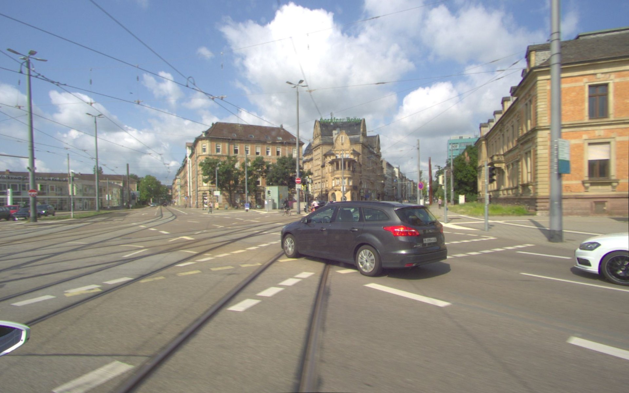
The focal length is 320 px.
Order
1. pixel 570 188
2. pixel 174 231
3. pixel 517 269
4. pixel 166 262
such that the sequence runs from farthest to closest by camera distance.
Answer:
pixel 570 188 → pixel 174 231 → pixel 166 262 → pixel 517 269

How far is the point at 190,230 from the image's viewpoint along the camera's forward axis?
57.0 feet

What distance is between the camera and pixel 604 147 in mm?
23364

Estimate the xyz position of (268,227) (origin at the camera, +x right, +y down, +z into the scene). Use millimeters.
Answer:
(-2665, 1367, 18316)

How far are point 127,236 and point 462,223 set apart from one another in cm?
1906

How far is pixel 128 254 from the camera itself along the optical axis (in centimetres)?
936

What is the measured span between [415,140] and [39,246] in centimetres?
3089

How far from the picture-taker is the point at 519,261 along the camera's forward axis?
8.35 metres

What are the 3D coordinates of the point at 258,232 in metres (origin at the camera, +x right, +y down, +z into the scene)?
(-2.69, 1.39, 15.32)

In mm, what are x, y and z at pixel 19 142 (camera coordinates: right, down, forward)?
(-22437, -4378, 24418)

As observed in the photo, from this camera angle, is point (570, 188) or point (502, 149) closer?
point (570, 188)

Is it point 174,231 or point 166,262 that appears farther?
point 174,231

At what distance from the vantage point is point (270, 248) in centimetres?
1002

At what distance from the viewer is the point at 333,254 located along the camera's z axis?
702cm

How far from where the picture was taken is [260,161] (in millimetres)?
68890

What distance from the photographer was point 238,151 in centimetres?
7561

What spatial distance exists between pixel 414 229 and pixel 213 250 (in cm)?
637

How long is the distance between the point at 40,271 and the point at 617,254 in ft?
38.5

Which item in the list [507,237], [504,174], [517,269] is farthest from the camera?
[504,174]

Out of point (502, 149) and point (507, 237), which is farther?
point (502, 149)

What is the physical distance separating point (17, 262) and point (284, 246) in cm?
701

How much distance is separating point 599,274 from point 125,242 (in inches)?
558

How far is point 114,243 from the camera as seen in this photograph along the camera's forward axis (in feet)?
39.1
